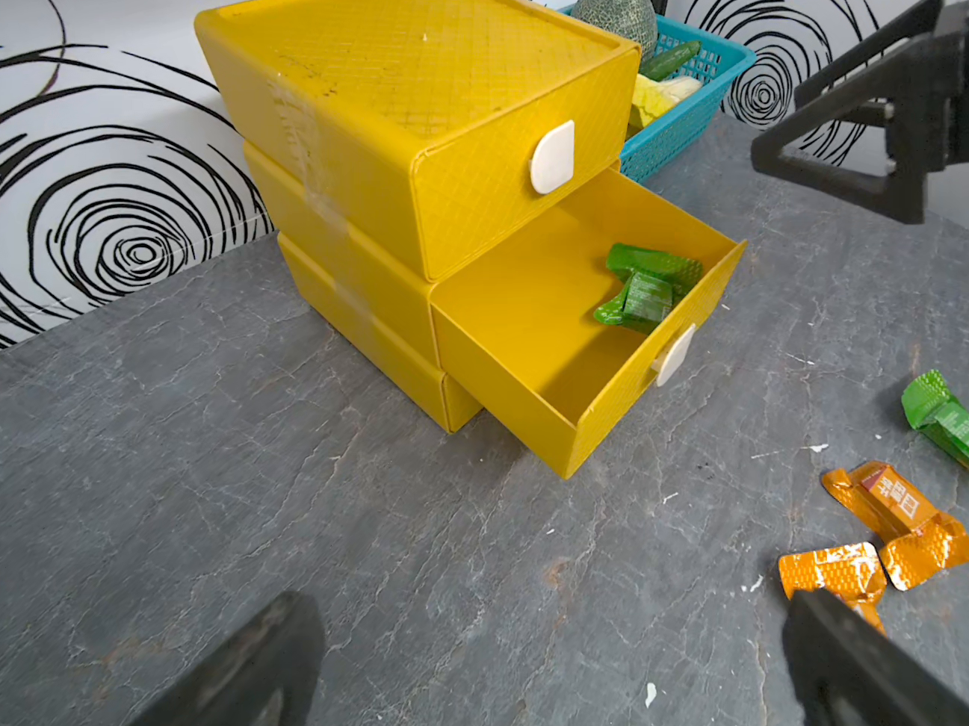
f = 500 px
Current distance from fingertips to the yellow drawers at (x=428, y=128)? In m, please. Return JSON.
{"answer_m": 0.208}

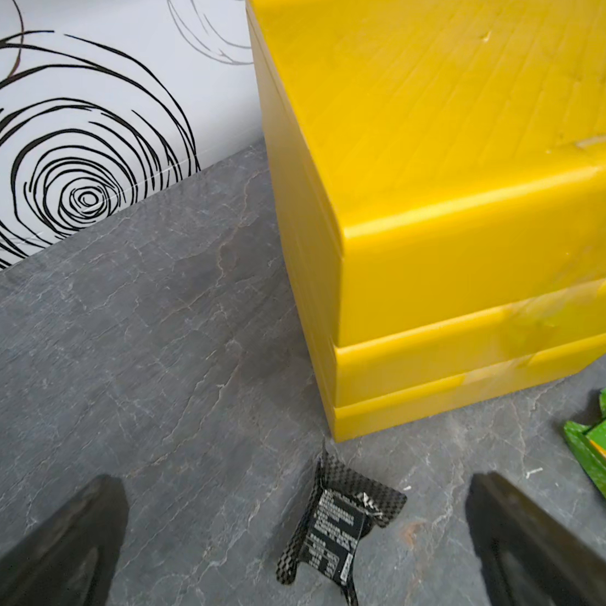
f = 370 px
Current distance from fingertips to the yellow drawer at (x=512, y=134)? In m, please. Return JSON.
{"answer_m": 0.125}

